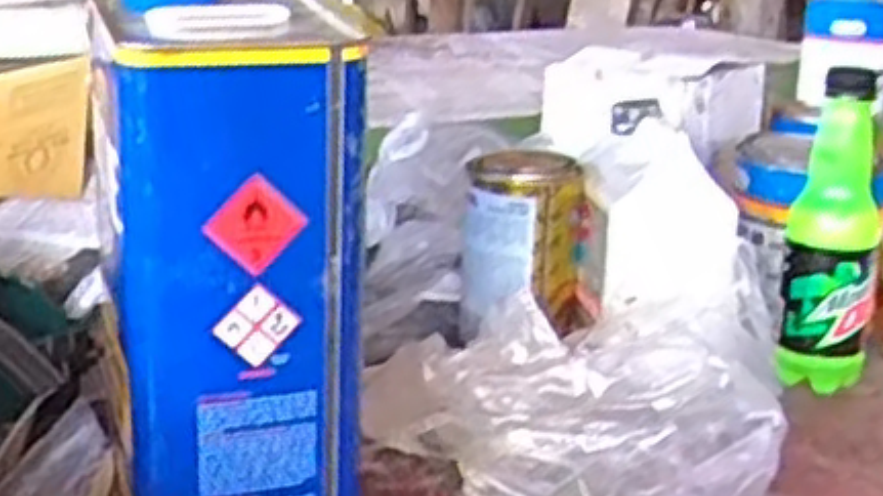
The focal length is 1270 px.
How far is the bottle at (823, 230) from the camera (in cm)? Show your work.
Edge pixels: (859, 67), (814, 393)
Physical size: about 20.2 cm
Size in the image = sqrt((859 - 814)^2 + (393 - 67)^2) = 329 px
Distance from the camera = focal length * physical size / size in the image = 1270 * 20.2 / 329 = 78.0 cm
